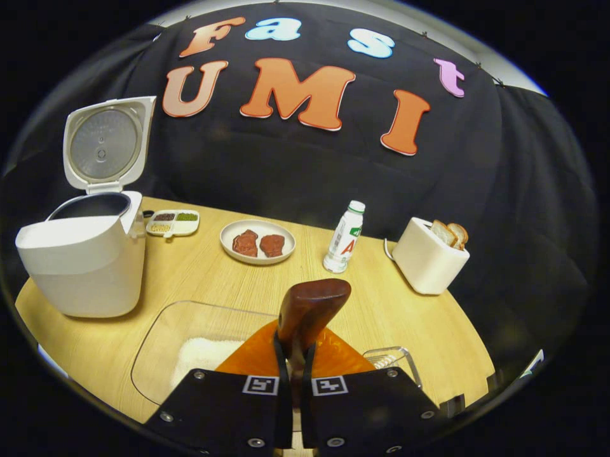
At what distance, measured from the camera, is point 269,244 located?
53.4cm

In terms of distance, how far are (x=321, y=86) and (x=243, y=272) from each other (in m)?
0.719

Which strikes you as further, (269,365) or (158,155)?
(158,155)

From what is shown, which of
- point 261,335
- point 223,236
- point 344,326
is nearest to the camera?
point 261,335

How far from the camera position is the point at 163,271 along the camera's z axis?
1.126 ft

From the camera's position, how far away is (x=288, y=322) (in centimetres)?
8.6

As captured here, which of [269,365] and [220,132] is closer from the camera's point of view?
[269,365]

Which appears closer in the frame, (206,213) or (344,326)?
(344,326)

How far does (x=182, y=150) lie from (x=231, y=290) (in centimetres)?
69.6

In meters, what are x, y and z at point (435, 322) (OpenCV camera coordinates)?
(0.291, 0.229, 0.332)

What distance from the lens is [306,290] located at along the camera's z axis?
84 mm

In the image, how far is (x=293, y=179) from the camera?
0.730 meters

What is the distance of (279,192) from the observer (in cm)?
75.5

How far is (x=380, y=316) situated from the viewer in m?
0.344

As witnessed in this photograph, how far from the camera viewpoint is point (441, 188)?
2.325 ft

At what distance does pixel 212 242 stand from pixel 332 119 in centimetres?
60.0

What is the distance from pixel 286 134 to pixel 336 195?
31.8cm

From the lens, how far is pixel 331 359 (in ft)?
0.279

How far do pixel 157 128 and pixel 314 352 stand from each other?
3.332ft

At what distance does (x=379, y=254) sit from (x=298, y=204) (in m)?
0.369

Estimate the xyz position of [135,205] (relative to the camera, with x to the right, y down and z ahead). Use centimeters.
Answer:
(-33.3, -5.5, 29.4)

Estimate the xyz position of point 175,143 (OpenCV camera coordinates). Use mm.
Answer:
(-533, -410, 653)

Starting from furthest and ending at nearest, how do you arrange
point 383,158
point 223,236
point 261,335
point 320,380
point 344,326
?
point 383,158
point 223,236
point 344,326
point 261,335
point 320,380
